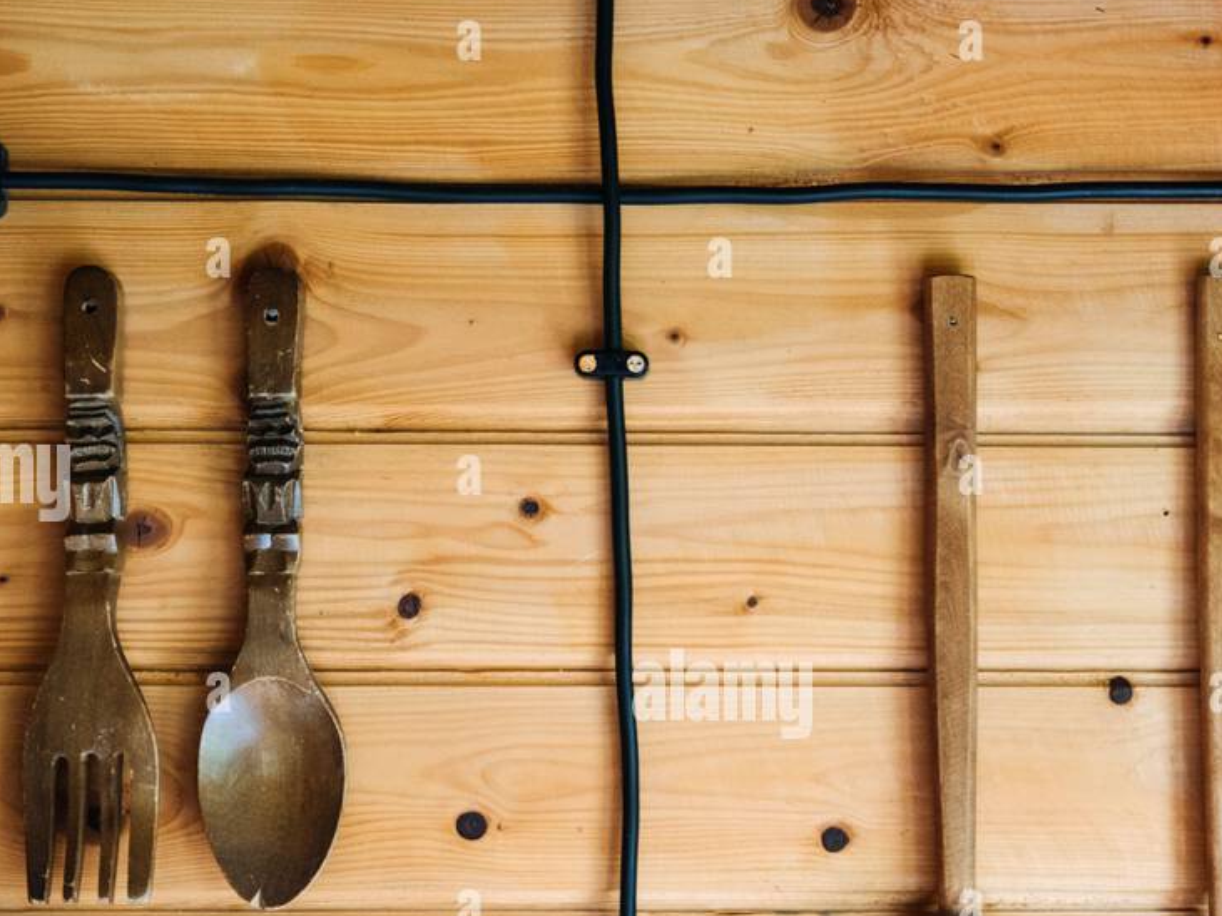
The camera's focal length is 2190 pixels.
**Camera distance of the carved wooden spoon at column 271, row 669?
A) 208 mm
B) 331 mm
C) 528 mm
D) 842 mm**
D

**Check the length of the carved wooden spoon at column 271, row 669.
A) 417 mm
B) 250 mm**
B

